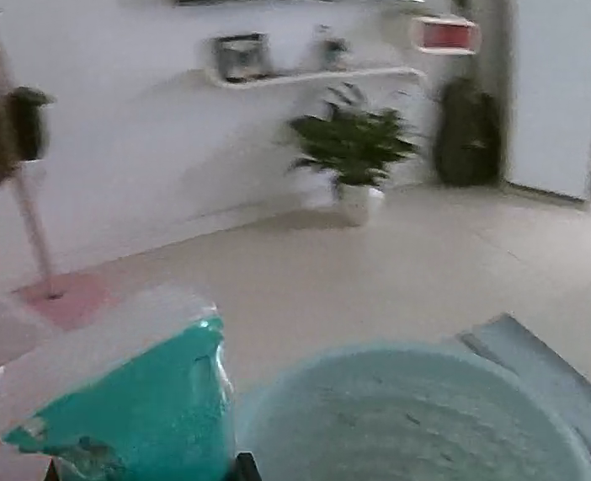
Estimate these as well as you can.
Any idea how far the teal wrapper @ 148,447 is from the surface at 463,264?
Around 1.86 m
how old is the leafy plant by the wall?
Can't tell from the photo.
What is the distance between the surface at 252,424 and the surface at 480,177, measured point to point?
Around 2.45 m
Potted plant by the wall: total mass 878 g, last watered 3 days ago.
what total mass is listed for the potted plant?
The potted plant's listed total mass is 878 g.
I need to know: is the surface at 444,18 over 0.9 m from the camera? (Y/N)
Y
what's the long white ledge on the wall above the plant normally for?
It's a shelf for holding or displaying small items.
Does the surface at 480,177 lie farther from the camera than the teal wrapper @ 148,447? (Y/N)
Y
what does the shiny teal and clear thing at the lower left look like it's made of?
It looks like thin plastic film.
